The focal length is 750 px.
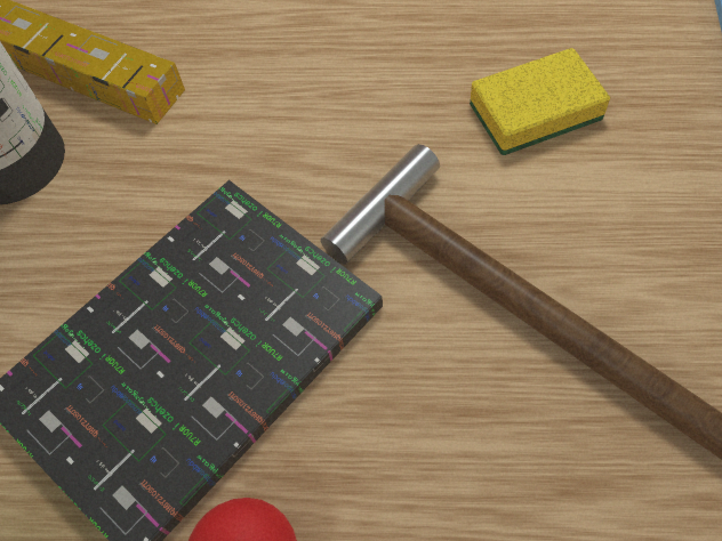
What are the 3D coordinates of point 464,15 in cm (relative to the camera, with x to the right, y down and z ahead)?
(9.5, -23.5, 67.7)

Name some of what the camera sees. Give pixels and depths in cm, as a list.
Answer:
- hammer [527, 303]: 50.9 cm
- book [179, 366]: 51.0 cm
- sponge [538, 101]: 58.9 cm
- box [85, 59]: 62.7 cm

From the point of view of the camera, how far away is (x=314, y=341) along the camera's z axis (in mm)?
513

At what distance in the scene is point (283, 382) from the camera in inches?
19.69

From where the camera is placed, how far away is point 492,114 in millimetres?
586

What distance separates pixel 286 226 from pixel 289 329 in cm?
8.4

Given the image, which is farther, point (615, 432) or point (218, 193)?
point (218, 193)

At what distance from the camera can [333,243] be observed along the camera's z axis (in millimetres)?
540

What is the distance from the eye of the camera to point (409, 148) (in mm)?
608

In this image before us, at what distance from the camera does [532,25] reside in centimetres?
66.7

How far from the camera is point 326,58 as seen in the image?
66.0cm

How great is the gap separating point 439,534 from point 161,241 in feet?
0.94

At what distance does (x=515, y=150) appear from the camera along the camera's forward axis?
598 mm

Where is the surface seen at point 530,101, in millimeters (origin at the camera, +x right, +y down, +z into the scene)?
(136, -136, 589)

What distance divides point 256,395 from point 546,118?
0.31 metres

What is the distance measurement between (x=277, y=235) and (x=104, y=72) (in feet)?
0.69
